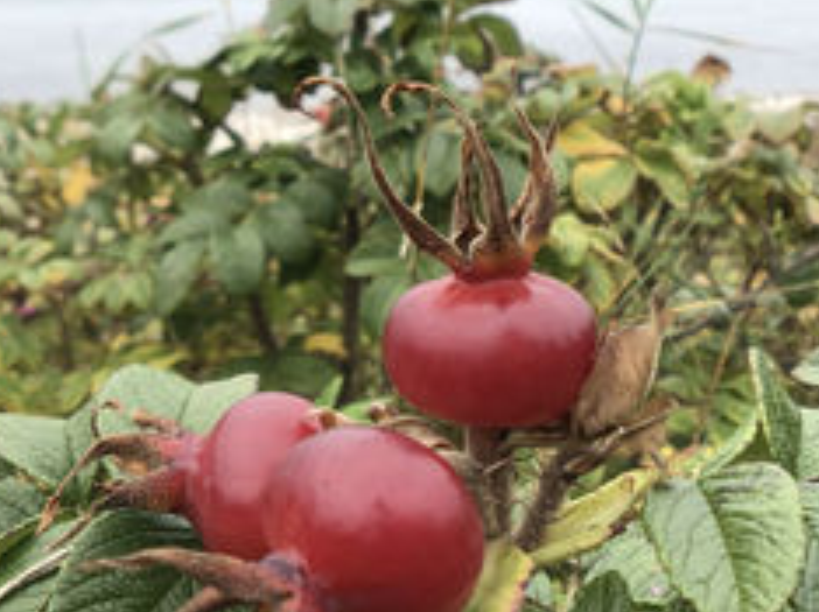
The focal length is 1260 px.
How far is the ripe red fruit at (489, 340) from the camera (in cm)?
14.4
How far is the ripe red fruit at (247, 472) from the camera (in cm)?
15.1
